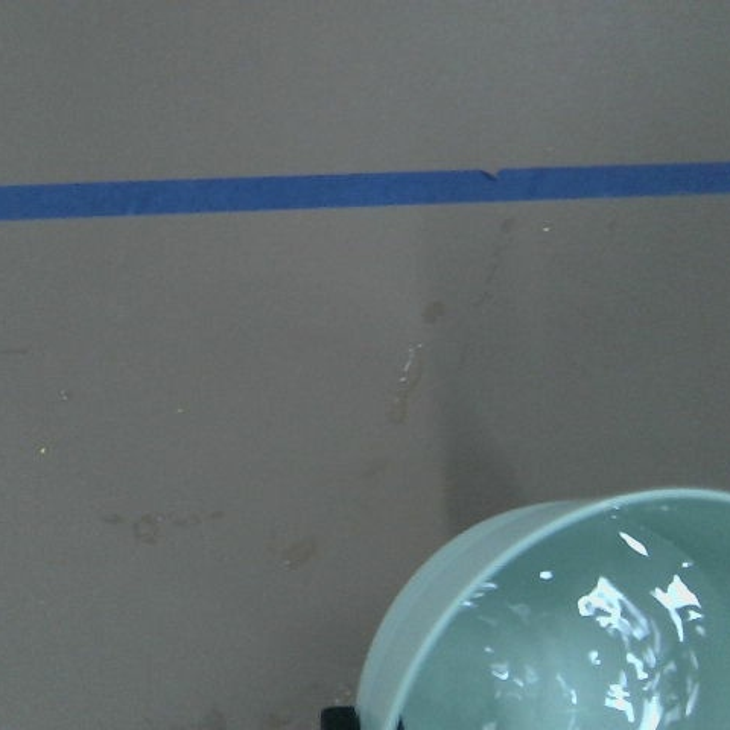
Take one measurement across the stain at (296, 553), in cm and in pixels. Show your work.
True size: about 1.2 cm
Opposite edges: (282, 561), (317, 544)
Size in pixels = sqrt((317 - 282)^2 + (561 - 544)^2) = 39 px
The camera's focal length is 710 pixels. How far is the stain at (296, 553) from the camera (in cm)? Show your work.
Depth = focal length * true size / size in pixels = 710 * 1.2 / 39 = 21.8 cm
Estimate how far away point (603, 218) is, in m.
0.221
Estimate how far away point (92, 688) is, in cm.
20.8
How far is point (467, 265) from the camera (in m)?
0.216
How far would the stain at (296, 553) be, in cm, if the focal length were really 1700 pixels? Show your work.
Depth = focal length * true size / size in pixels = 1700 * 1.2 / 39 = 52.3 cm
